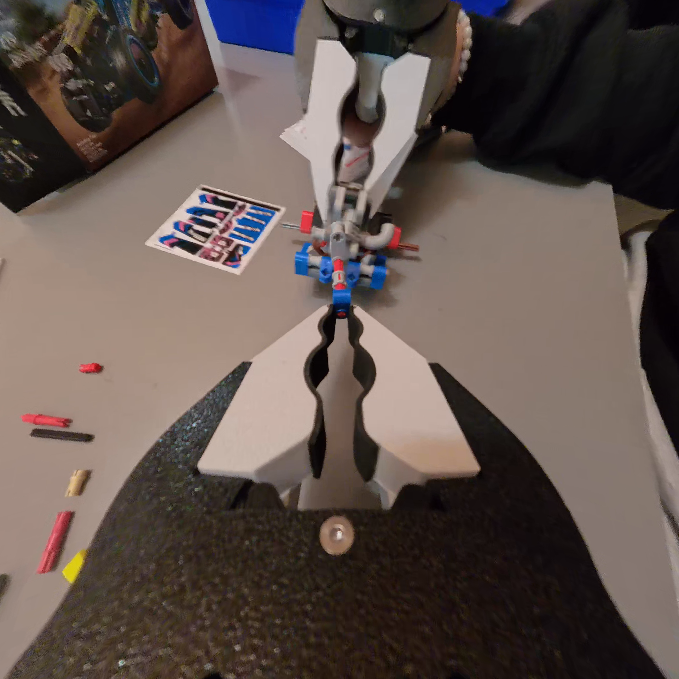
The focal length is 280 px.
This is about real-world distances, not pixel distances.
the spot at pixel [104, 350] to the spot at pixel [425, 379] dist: 7.9 inches
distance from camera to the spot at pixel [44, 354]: 7.1 inches
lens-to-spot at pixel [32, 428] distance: 6.3 inches
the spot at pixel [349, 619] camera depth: 1.6 inches
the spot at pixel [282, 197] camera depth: 10.0 inches
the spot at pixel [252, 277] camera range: 8.3 inches
